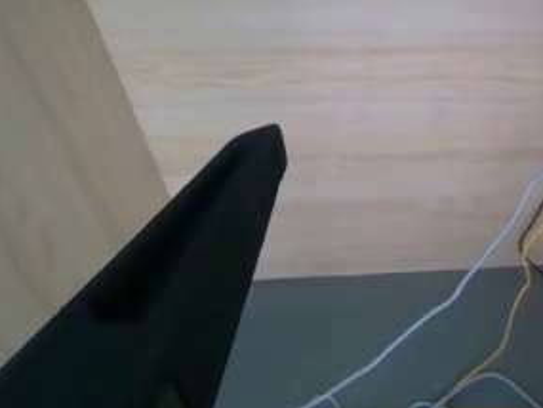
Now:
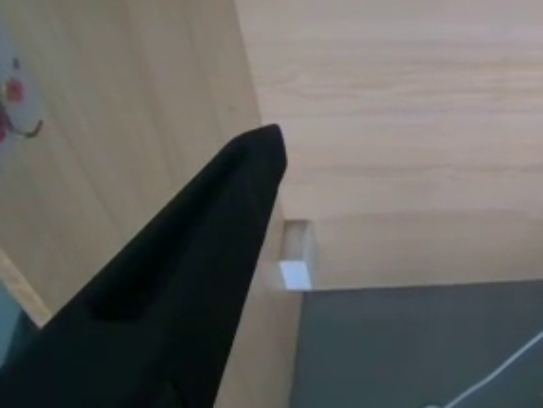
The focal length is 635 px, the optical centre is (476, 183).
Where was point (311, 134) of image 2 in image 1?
[183, 125]
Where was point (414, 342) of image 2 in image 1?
[314, 329]
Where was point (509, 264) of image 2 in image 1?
[414, 253]
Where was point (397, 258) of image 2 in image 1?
[298, 246]
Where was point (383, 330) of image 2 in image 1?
[285, 318]
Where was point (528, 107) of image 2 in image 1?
[401, 95]
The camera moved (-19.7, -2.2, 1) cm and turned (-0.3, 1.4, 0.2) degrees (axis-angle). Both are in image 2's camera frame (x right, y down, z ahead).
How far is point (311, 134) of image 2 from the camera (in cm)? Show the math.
In image 1: (183, 125)
Lens distortion: small
Without the rotation = (183, 125) rotated by (0.3, -1.4, -0.2) degrees = (164, 122)
Parallax in x = 164 − 311 = -147 px
Pixels from centre = 164 − 476 = -312 px
Depth = (focal length × move right − pixels from centre × move ahead) ÷ parallax = (635 × (-19.7) − (-312) × 1) ÷ (-147) = (-12509.5 − (-312)) ÷ (-147) = -12197.5 ÷ (-147) = 83.0 cm
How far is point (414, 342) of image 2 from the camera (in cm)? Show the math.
In image 1: (314, 329)
Lens distortion: small
Without the rotation = (314, 329) rotated by (0.3, -1.4, -0.2) degrees = (298, 327)
Parallax in x = 298 − 414 = -116 px
Pixels from centre = 298 − 476 = -178 px
Depth = (focal length × move right − pixels from centre × move ahead) ÷ parallax = (635 × (-19.7) − (-178) × 1) ÷ (-116) = (-12509.5 − (-178)) ÷ (-116) = -12331.5 ÷ (-116) = 106.3 cm
